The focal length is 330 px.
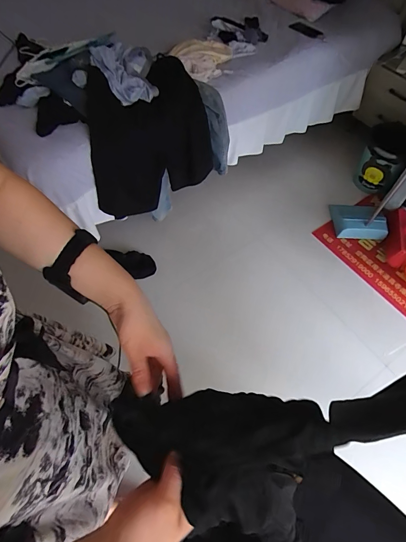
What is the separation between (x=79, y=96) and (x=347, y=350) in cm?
148.9

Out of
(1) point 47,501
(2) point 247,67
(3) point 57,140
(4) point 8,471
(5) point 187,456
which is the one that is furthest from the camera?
(2) point 247,67

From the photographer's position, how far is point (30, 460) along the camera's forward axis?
0.41 m

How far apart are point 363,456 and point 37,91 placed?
205.8 cm

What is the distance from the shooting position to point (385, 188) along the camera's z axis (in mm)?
1774

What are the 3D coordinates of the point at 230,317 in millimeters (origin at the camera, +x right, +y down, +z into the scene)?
(140, 235, 1679)

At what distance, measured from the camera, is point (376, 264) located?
1.61m

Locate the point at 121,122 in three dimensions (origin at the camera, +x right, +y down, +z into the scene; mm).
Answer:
(-291, -531, 1180)

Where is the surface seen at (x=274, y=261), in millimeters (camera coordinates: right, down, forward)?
(372, -51, 1710)

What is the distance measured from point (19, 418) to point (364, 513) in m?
0.81

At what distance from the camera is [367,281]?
1589mm

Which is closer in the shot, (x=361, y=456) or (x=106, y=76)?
(x=106, y=76)

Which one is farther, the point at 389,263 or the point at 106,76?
the point at 389,263

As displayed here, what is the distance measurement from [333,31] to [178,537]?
1.98 meters

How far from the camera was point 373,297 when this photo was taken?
155.1 cm

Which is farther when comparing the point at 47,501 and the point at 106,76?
the point at 106,76

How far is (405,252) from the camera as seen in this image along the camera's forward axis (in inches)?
61.15

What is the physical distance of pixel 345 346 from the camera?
4.930 feet

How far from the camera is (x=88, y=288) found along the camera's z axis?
0.42 m

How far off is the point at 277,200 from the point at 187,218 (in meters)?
0.49

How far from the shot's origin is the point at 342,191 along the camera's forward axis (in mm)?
1843

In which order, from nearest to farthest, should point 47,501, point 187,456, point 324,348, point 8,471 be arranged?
point 187,456
point 8,471
point 47,501
point 324,348

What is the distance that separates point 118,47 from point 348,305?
146.5 cm
